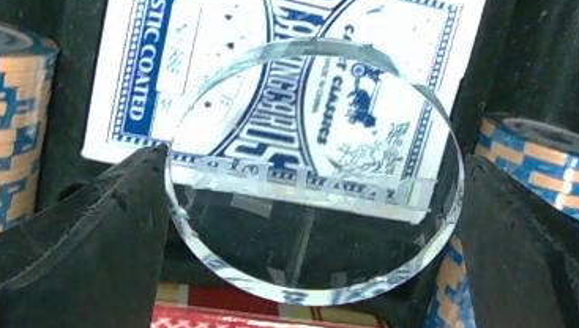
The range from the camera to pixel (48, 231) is 100 millimeters.
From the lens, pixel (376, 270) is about 156 millimeters away.
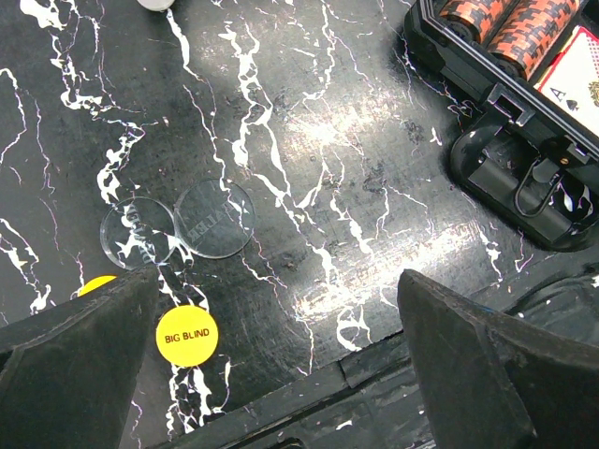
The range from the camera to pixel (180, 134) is 316 millimeters.
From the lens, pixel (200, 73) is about 319 millimeters away.
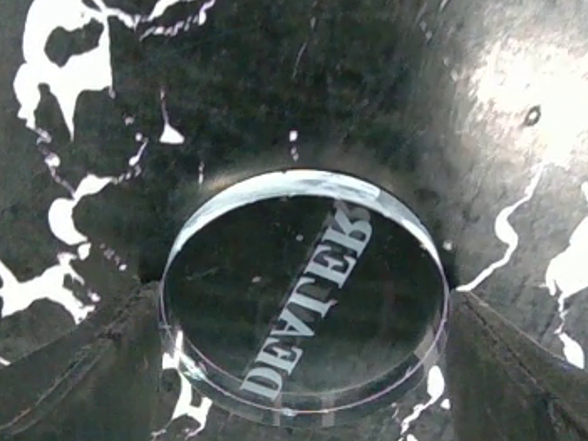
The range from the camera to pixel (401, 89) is 128 millimeters.
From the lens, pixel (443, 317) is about 148 millimeters away.
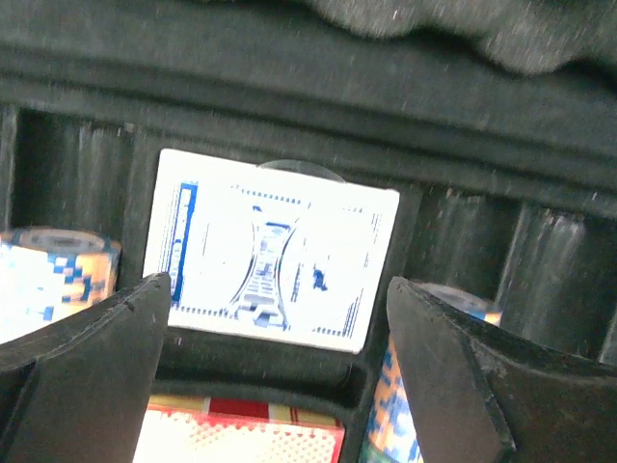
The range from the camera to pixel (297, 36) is 121 millimeters.
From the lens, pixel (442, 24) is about 118 millimeters away.
